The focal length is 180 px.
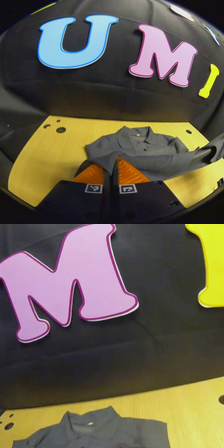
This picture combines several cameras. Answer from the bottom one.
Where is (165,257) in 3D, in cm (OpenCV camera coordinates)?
(12.1, -22.3, 38.2)

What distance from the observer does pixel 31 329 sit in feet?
1.547

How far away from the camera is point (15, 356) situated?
1.693ft

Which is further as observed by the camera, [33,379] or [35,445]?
[33,379]

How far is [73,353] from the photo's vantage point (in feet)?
1.670

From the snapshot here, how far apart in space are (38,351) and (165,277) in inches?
16.74

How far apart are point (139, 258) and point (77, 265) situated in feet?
0.480

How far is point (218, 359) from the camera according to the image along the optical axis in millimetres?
495

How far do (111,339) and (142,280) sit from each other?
196 millimetres

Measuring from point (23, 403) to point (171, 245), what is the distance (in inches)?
32.06

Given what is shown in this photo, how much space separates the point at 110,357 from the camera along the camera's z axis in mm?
512

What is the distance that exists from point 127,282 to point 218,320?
27.5cm

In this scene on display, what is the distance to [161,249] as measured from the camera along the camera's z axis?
0.374 metres

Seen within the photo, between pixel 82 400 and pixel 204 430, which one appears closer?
pixel 204 430

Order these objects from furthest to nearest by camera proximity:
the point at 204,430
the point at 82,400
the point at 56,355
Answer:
the point at 82,400 → the point at 56,355 → the point at 204,430

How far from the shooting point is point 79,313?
1.481 feet

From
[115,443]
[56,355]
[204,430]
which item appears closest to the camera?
[204,430]

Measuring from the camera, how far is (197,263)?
0.376m

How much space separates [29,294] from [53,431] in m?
0.484

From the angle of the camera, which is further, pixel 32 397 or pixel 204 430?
pixel 32 397

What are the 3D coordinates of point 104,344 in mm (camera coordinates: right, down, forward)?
(-20, 26, 491)

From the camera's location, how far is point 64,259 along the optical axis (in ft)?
1.302

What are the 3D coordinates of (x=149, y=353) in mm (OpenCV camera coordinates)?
(106, 56, 500)
